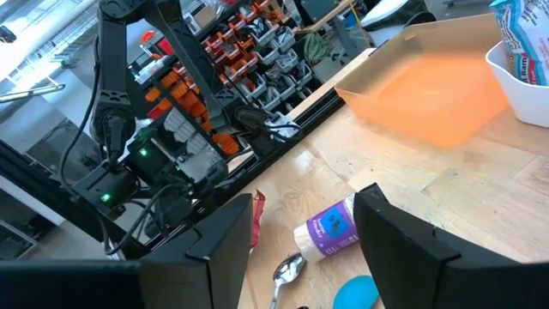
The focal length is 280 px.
Operator: Right or left: which direction should I push the packet seen at (521, 14) to widen its gap from the photo's centre line? Format: JSON
Robot: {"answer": "right"}
Operator: Is the packet seen at (521, 14) more or less of a hazard to an arm working on the left side of the view than to one on the right? Format: JSON
Robot: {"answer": "less"}
Operator: Say someone nudges the white bin seen at (527, 95) straight away from the middle of the picture. Would it slide right or left? Format: JSON
Robot: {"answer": "right"}
